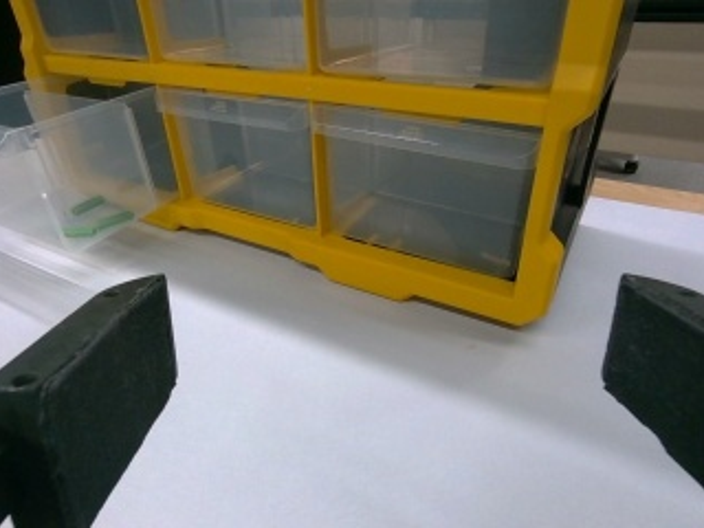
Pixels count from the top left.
Query: Compute the depth of the spot at (51, 93) in camera coordinates.
(A) 36.1 centimetres (B) 23.4 centimetres
Result: A
Query: distance camera the spot at (333, 265)
(A) 29.1 centimetres (B) 14.9 centimetres
Result: A
Query: The spot at (504, 249) is how far from the camera?
(A) 24.5 centimetres (B) 44.9 centimetres
Result: A
Query: what's the real distance the spot at (122, 139) to the spot at (504, 249)
(A) 38.8 centimetres (B) 14.8 centimetres (C) 24.0 centimetres (D) 62.8 centimetres
Result: C
Query: Given the spot at (676, 236) and the spot at (227, 313), return the one closer to the camera.
(A) the spot at (227, 313) (B) the spot at (676, 236)
Result: A
